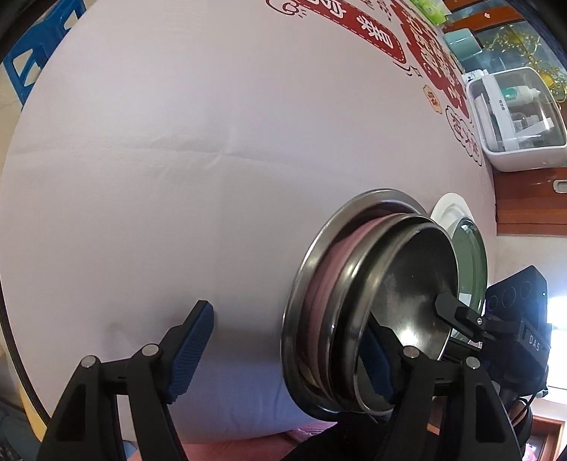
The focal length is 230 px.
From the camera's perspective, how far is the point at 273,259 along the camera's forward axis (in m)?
0.140

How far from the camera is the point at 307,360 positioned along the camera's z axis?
0.289ft

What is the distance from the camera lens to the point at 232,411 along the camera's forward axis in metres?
0.121

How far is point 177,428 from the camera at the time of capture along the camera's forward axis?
102 mm

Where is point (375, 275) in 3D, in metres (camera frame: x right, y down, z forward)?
(0.035, 0.016, 0.081)

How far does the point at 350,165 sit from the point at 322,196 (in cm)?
4.0

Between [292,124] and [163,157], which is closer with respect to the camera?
[163,157]

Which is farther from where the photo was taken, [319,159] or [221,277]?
[319,159]

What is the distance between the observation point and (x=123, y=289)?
0.329 feet

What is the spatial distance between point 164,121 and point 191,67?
4.6 cm

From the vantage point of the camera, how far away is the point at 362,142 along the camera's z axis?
180 mm

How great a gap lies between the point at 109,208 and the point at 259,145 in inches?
3.80

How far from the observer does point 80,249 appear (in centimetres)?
9.0

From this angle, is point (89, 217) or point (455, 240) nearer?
point (89, 217)

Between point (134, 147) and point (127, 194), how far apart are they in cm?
2.7

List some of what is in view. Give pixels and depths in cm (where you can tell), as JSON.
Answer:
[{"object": "pale cloth", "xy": [205, 141], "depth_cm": 12.4}, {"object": "blue stool", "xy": [35, 61]}, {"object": "white lidded storage box", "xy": [513, 122]}]

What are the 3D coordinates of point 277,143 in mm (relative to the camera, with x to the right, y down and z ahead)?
(-4, -57, 144)

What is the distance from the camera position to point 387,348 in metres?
0.072
